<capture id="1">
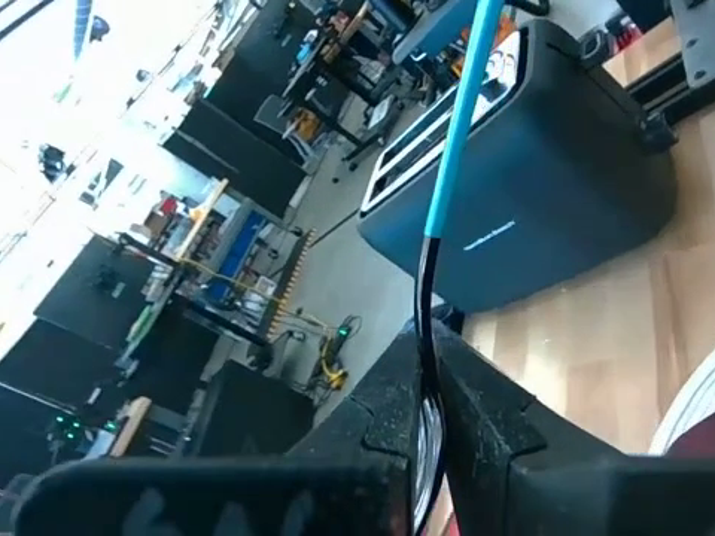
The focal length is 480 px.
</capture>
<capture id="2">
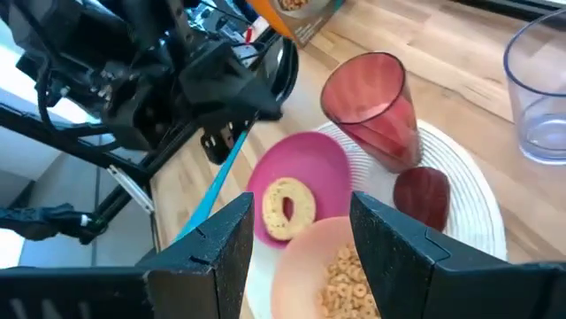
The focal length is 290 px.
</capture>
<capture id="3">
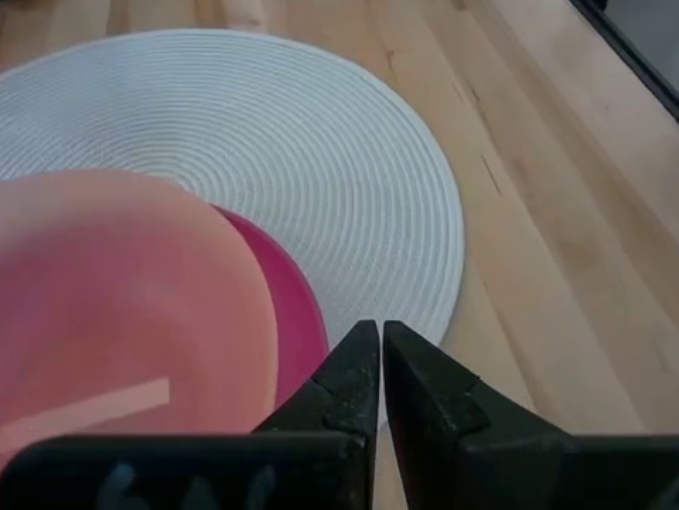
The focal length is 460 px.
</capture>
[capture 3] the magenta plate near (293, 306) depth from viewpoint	0.2 m.
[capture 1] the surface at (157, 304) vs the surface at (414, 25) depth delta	2.2 m.
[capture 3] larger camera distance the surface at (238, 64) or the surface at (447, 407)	The surface at (238, 64).
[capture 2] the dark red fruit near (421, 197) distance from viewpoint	0.3 m.
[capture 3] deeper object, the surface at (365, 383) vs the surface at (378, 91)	The surface at (378, 91).
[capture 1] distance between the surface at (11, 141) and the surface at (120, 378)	2.4 m.
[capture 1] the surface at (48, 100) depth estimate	4.3 m.
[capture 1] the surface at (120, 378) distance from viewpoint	3.0 m.
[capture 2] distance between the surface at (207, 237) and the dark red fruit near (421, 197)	0.3 m.
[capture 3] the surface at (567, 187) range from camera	0.3 m.
